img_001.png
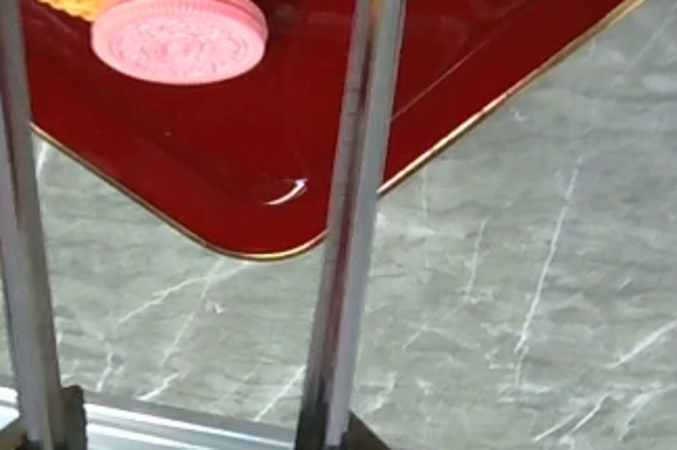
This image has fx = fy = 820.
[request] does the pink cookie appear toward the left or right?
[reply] left
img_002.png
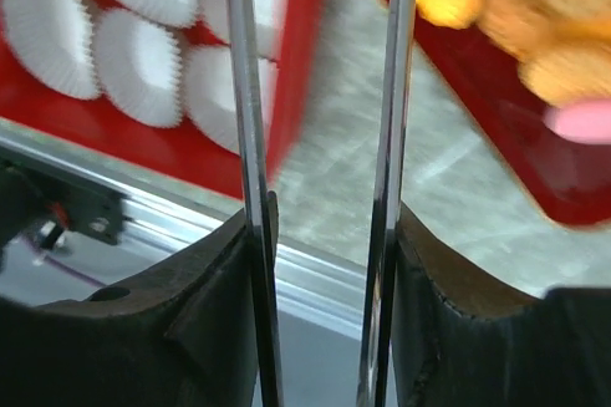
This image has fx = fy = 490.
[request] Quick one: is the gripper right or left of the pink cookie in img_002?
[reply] left
